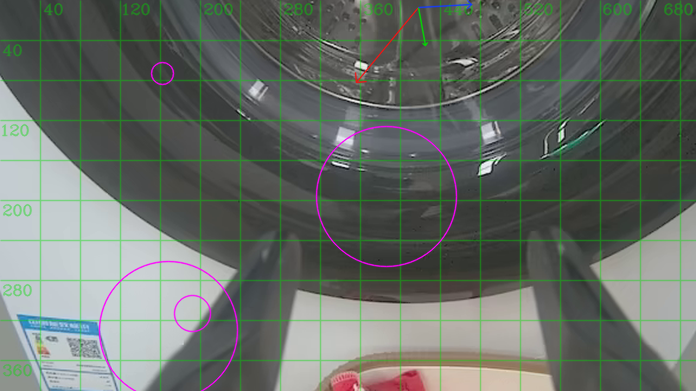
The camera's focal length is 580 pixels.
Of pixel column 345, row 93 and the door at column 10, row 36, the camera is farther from pixel column 345, row 93.
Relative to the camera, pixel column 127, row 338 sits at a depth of five hundred thirty-nine millimetres.
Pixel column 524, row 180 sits three hundred eighty-nine millimetres from the camera.
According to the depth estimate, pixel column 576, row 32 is three hundred sixty-seven millimetres from the camera.
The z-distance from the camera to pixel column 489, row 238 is four hundred two millimetres.
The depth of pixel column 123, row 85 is three hundred sixty-six millimetres.
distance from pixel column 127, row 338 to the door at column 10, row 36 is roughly two hundred ninety-four millimetres
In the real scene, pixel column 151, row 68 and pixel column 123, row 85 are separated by nineteen millimetres, point to point.
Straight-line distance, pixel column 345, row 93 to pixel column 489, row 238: one hundred fifty millimetres.
